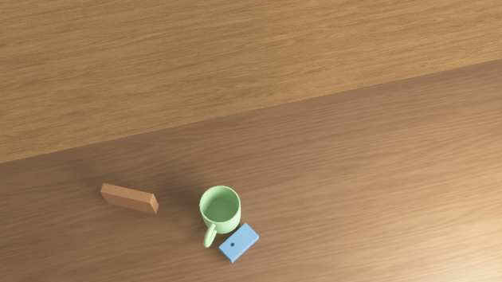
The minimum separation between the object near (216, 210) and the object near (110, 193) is 9 cm.
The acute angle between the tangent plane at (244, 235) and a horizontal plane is 0°.
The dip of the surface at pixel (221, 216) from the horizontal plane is 0°.
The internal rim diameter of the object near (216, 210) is 7 cm.
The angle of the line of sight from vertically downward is 29°.
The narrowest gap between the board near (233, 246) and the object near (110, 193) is 14 cm.
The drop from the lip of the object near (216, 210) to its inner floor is 6 cm.
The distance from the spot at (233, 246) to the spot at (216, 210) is 8 cm.
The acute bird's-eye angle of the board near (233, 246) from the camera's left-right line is 43°.
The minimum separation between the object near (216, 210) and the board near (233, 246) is 1 cm.
